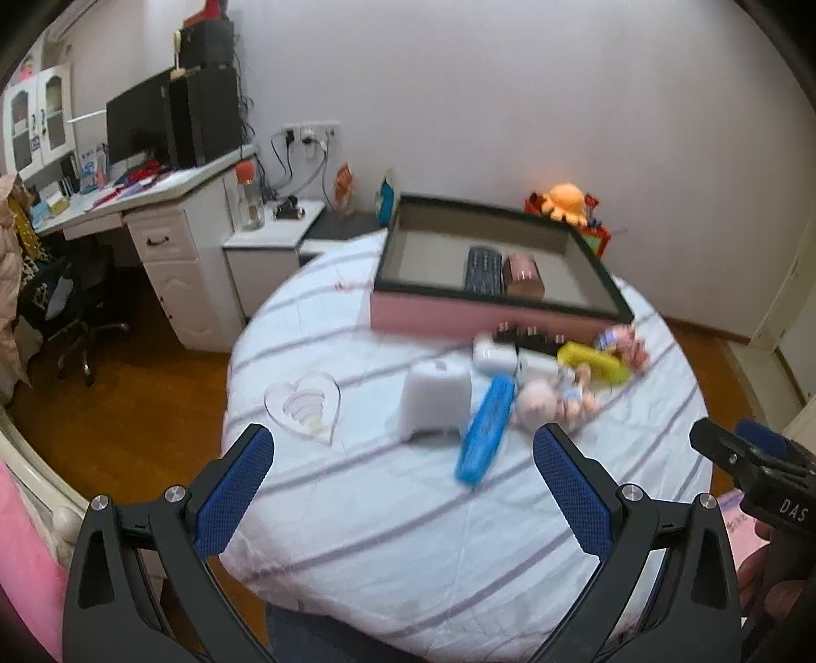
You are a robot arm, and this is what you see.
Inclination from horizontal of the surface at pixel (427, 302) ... 85 deg
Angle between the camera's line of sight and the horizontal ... 44 deg
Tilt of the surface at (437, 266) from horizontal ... 1 deg
